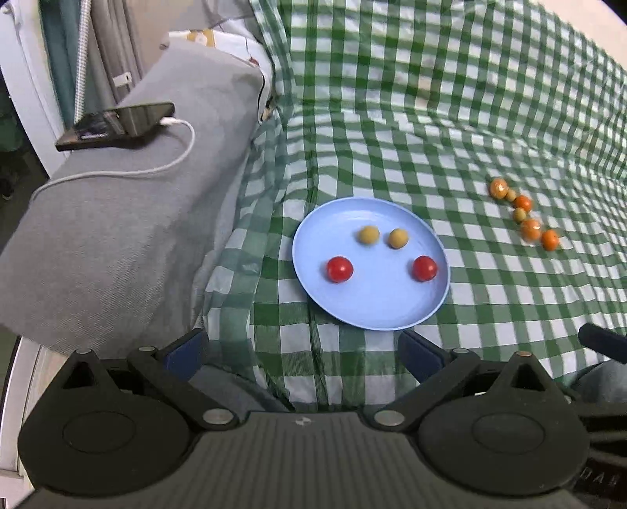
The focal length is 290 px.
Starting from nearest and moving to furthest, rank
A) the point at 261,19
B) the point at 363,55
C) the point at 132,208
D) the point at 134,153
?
the point at 132,208, the point at 134,153, the point at 261,19, the point at 363,55

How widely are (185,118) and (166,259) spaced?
0.579 feet

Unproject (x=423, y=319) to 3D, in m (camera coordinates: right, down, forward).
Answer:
(0.129, 0.064, 0.300)

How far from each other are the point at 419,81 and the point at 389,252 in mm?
481

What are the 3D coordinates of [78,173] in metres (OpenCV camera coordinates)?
(-0.226, -0.087, 0.214)

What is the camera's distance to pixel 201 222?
31.3 cm

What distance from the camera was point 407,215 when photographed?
391mm

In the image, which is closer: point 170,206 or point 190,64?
point 170,206

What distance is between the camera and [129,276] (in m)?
0.202

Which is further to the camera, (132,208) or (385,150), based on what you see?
(385,150)

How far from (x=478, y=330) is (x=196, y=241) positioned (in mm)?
353

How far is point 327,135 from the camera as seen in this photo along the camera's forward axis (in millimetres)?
523

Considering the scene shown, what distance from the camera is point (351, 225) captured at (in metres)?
0.393

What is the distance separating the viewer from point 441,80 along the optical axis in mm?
546

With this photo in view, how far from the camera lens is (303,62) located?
1.766ft

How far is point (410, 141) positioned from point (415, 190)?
0.144 meters

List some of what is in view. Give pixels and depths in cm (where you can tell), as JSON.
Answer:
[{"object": "white cable", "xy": [172, 164]}, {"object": "dark phone", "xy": [117, 125], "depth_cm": 24.7}, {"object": "grey armrest", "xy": [129, 219], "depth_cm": 21.5}, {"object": "blue plate", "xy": [376, 309], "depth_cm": 32.5}, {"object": "green-checked cloth", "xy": [431, 129], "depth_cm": 56.0}]

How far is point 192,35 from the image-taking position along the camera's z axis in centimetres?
43.3
